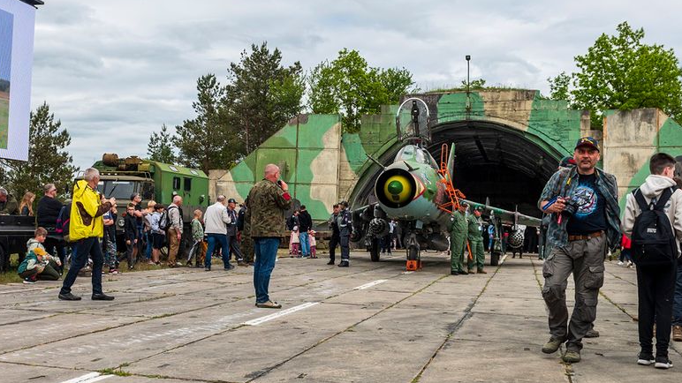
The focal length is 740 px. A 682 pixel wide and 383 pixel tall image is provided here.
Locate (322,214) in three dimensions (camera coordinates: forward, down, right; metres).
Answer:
(32.98, 1.03, -0.85)

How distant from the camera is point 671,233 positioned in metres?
6.13

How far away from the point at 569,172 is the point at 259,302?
4347mm

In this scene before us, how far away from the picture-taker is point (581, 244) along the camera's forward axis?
6242 mm

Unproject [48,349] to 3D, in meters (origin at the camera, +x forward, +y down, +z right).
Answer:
(6.00, 1.28, -2.37)

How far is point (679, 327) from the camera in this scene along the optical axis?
313 inches

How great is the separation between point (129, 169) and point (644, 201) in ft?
64.5

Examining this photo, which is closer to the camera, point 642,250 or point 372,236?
point 642,250

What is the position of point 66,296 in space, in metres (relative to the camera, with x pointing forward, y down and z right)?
(9.57, 1.37, -3.55)

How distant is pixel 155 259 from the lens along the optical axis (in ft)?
59.0

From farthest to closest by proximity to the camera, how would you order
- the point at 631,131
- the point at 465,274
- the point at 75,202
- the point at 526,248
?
1. the point at 526,248
2. the point at 631,131
3. the point at 465,274
4. the point at 75,202

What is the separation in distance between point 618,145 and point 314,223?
1316 centimetres

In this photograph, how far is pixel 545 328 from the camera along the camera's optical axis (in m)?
8.03

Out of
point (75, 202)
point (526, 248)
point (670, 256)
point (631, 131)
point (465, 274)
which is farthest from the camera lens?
point (526, 248)

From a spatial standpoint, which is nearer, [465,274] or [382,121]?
[465,274]

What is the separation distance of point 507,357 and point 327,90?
5506 centimetres

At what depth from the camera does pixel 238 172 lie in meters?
32.6

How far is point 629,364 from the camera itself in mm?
6192

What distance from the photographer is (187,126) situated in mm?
68969

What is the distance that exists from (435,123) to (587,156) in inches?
1034

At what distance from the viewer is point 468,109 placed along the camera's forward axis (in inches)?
1273

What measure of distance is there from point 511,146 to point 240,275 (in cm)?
2643
